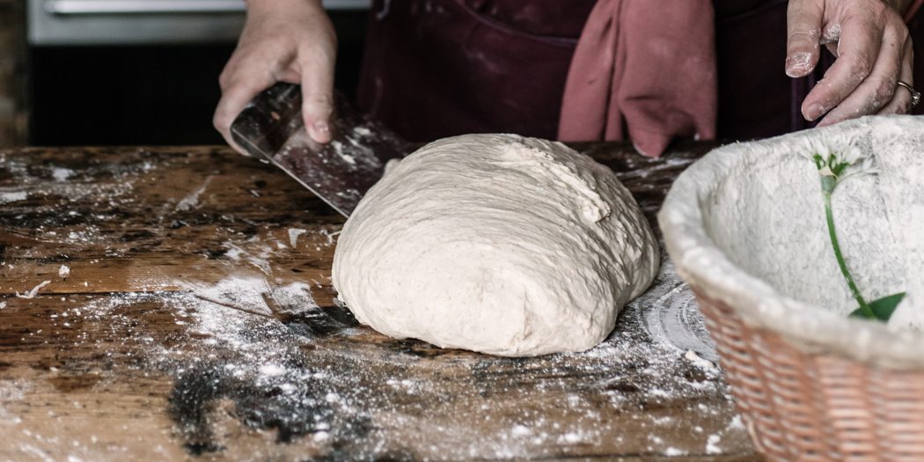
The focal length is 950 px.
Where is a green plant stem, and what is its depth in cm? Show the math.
Location: (841, 260)
Opposite edges: (825, 193), (868, 317)
Span in pixels = √((868 − 825)² + (317 − 193)²) = 131 px
Real span ≈ 8.1 cm
Distance = focal length × real span / span in pixels = 950 × 8.1 / 131 = 58.7 cm
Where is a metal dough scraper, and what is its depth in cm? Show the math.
Location: (311, 156)
Opposite edges: (238, 115), (383, 171)
Span in pixels = √((383 − 238)² + (171 − 115)²) = 155 px
Real span ≈ 13.4 cm
Distance = focal length × real span / span in pixels = 950 × 13.4 / 155 = 82.1 cm
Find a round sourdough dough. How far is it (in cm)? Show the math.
Location: (496, 248)
Opposite edges: (335, 252), (654, 245)
Span in pixels = √((654 − 335)² + (252 − 245)²) = 319 px
Real span ≈ 22.0 cm
Distance = focal length × real span / span in pixels = 950 × 22.0 / 319 = 65.5 cm
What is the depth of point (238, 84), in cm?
85.3
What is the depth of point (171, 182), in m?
0.883
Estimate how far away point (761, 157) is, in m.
0.586
